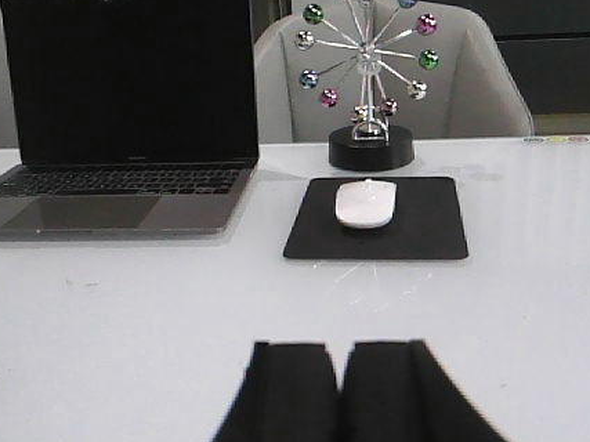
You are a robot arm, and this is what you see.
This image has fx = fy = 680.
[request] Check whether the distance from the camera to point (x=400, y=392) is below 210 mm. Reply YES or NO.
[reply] YES
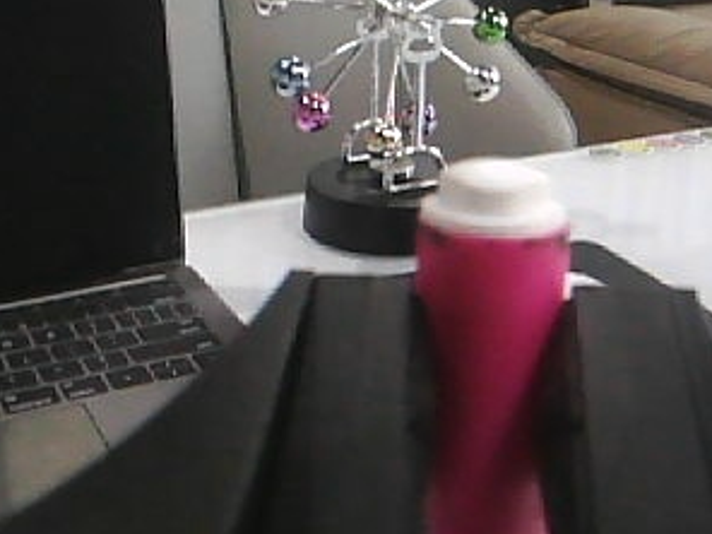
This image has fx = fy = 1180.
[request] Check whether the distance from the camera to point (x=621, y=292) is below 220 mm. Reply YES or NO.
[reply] YES
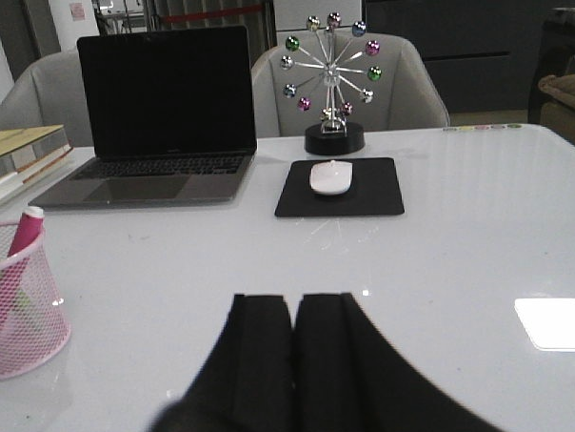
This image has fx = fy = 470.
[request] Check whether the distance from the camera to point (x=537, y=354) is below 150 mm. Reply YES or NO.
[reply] NO
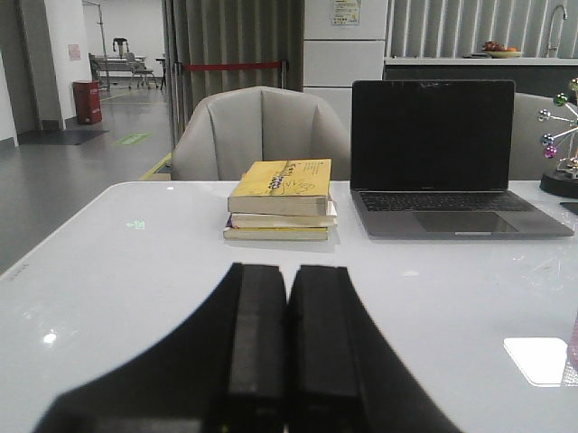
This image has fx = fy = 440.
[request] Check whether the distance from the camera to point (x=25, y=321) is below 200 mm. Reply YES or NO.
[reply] NO
